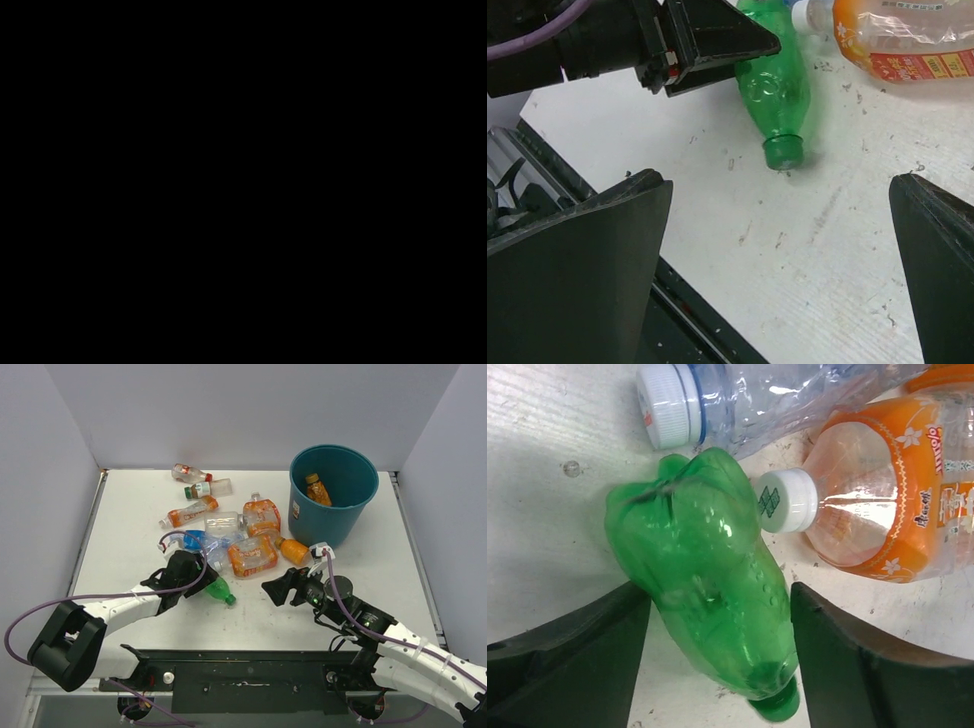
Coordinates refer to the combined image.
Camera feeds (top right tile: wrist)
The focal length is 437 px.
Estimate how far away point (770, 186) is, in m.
0.37
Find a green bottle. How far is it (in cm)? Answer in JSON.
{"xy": [777, 87], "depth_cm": 34.9}
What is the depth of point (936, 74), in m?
0.30
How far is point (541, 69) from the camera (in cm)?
28.8
